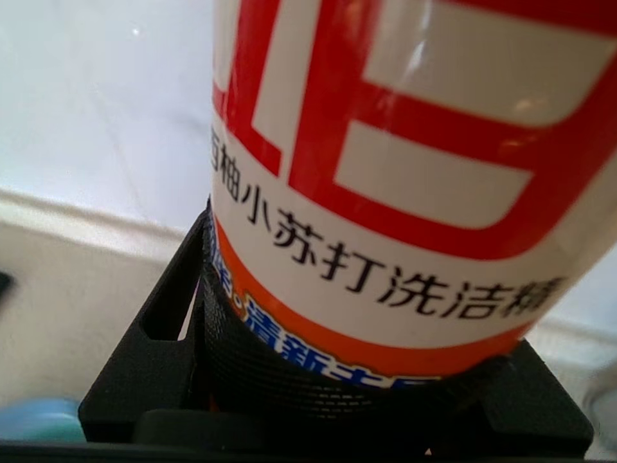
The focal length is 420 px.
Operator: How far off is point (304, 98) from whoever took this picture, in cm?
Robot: 4.7 cm.
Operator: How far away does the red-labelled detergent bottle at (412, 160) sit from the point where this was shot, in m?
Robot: 0.046 m.
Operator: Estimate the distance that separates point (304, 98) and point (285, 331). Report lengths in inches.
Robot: 1.4 in.
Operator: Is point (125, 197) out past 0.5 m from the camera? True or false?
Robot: False.
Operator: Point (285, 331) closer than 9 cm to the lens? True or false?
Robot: True.
